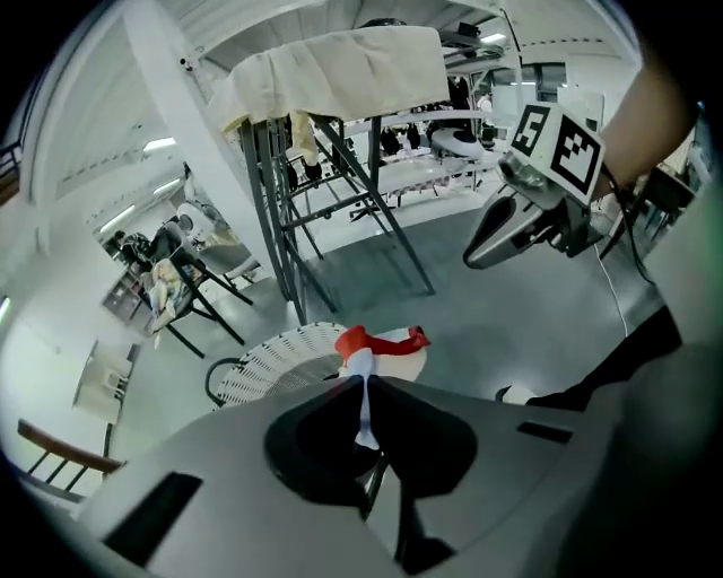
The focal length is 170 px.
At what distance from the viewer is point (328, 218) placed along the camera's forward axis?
0.434m

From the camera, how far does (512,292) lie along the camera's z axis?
0.670m

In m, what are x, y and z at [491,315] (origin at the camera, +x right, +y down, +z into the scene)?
(0.579, 0.107, 0.641)

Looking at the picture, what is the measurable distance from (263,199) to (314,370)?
48.3 cm

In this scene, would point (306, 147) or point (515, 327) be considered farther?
point (515, 327)

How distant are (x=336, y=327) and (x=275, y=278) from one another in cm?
111.3

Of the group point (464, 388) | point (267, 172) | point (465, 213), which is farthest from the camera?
point (465, 213)

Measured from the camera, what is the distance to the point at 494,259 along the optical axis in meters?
0.163

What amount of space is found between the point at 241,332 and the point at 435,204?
80.22 inches

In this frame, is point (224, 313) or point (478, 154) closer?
point (478, 154)

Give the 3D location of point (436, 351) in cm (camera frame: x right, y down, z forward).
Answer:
(30.3, 24.1, 62.8)

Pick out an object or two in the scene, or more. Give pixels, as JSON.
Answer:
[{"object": "drying rack", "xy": [327, 147]}, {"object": "cloth", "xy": [365, 399]}]

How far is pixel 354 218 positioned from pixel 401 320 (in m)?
1.585

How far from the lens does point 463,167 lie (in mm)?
933

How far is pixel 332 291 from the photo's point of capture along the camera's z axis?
99.2 cm

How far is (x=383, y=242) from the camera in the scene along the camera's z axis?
1.160 m

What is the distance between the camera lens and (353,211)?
82.95 inches

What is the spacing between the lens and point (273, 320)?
0.978 metres
